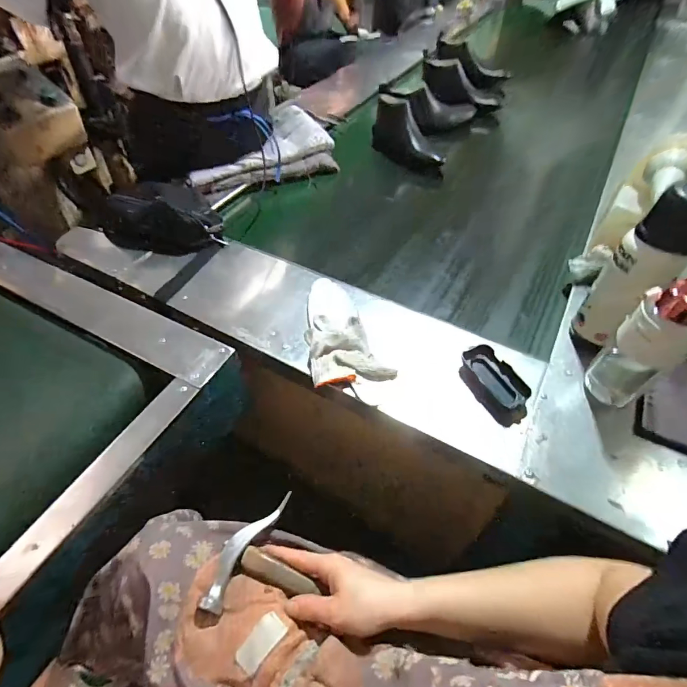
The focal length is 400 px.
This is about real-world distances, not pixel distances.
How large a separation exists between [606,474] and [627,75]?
158.1 centimetres

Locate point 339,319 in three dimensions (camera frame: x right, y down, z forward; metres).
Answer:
(-0.006, -0.040, 0.669)

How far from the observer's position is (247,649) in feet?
1.247

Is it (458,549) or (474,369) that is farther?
(474,369)

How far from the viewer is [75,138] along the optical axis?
1.266m

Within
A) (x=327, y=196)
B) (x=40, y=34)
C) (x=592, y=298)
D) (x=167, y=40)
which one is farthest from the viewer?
(x=40, y=34)

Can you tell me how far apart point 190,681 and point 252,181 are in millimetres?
940

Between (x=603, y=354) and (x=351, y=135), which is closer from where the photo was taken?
(x=603, y=354)

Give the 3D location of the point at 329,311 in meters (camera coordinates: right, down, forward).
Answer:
(-0.024, -0.055, 0.680)

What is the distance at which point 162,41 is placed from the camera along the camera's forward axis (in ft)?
2.475

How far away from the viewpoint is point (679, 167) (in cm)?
63.0

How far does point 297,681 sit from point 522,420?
404mm

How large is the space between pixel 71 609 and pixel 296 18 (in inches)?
85.28

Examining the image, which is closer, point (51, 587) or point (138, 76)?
point (51, 587)

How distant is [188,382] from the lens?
57.8 cm

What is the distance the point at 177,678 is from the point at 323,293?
53.6 centimetres

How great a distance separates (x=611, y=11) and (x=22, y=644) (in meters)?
2.921

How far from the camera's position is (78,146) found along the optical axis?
4.268ft

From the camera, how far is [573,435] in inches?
21.08

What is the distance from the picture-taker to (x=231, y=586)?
16.81 inches

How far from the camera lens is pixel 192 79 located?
0.812 m

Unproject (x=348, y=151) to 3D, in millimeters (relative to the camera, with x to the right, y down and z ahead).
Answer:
(14, -539, 1111)

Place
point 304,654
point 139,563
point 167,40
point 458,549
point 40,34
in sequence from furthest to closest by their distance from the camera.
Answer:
point 40,34, point 167,40, point 458,549, point 139,563, point 304,654
